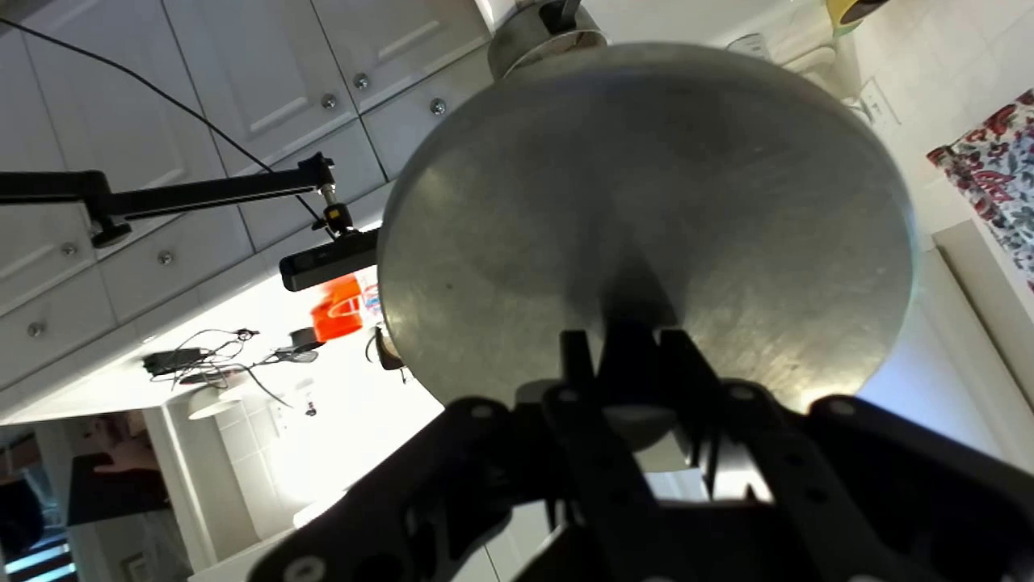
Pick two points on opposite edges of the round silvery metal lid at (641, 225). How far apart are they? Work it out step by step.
Physical size ≈ 13.2 cm
Opposite edges: (384, 220), (912, 231)
Apparent size = √((912 − 384)² + (231 − 220)²) = 528 px
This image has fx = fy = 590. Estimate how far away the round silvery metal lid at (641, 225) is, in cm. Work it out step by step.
Distance from the camera = focal length × physical size / apparent size = 590 × 13.2 / 528 = 14.8 cm
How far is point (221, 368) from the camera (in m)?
1.574
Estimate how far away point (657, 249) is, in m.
0.154
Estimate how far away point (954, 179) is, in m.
1.002
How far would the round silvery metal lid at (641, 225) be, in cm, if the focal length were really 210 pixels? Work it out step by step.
Distance from the camera = focal length × physical size / apparent size = 210 × 13.2 / 528 = 5.2 cm
